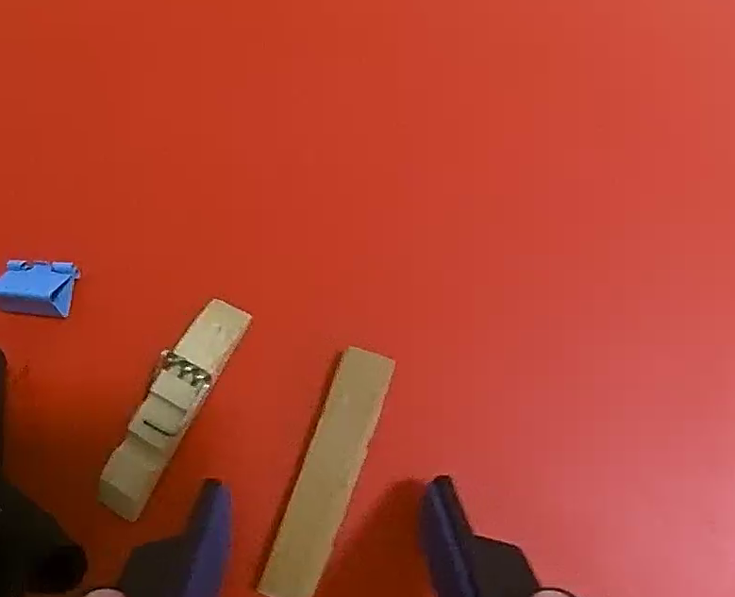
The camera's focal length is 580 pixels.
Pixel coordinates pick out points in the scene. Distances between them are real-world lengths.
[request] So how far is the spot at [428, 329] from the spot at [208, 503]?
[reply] 6.7 cm
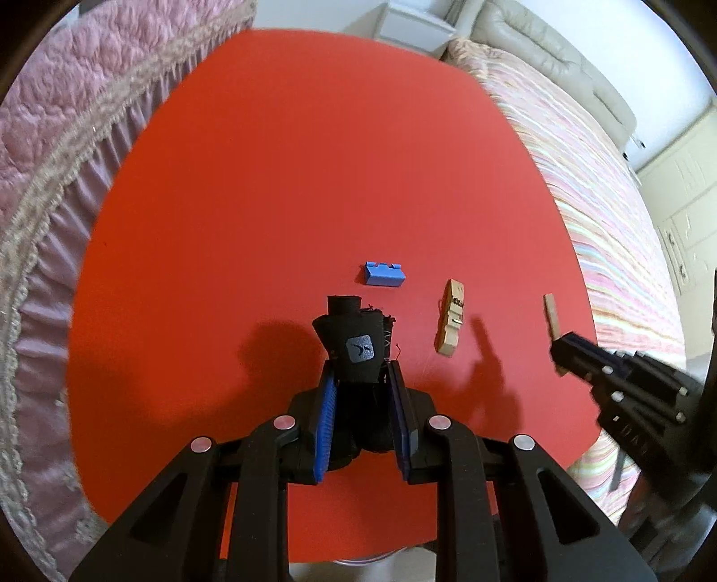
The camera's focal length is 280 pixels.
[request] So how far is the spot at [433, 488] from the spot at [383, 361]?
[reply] 11.5 cm
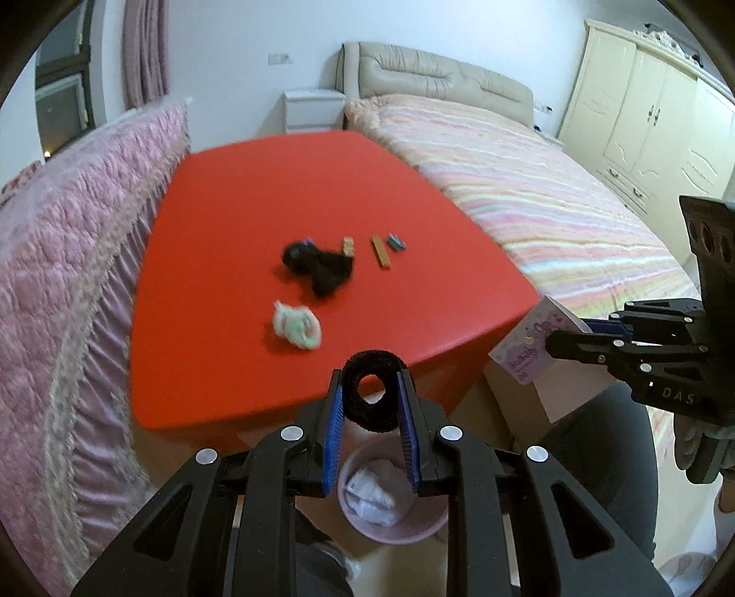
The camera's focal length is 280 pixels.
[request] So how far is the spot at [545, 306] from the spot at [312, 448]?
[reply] 15.0 cm
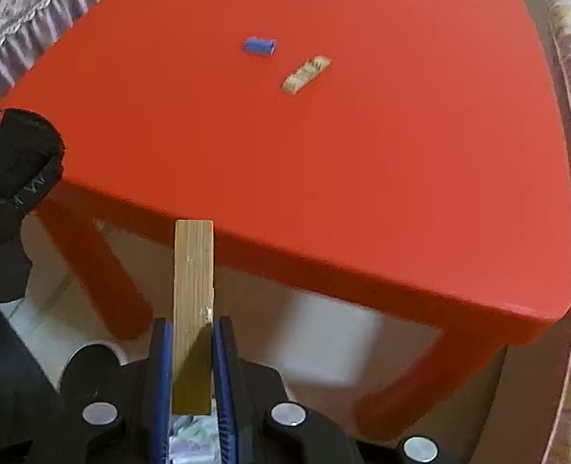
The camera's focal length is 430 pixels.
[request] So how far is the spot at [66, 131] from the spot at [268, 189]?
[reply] 18.2 cm
